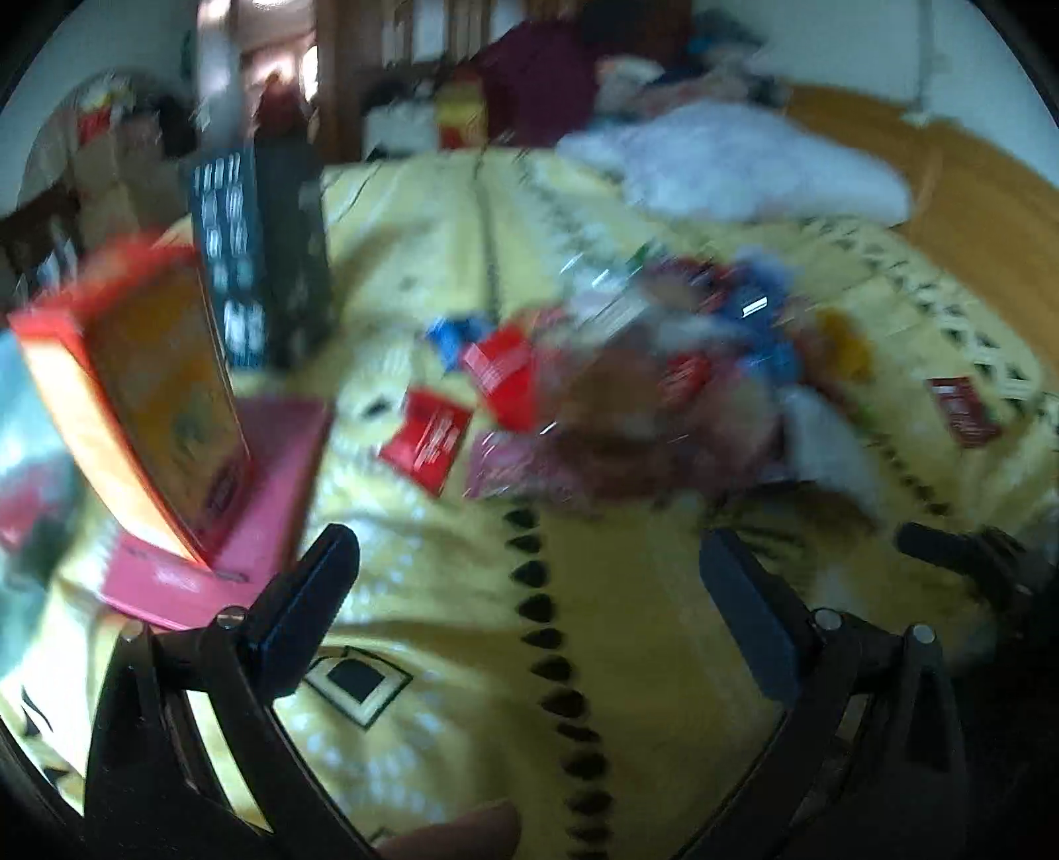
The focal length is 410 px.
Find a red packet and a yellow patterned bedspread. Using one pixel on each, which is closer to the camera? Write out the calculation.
Red packet: at (424, 449), depth ≈ 24.3 cm
Yellow patterned bedspread: at (549, 661), depth ≈ 16.3 cm
Compare the depths: 16.3 < 24.3
Answer: yellow patterned bedspread
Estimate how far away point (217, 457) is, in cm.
15.8
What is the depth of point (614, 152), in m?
0.795
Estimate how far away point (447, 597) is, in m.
0.187
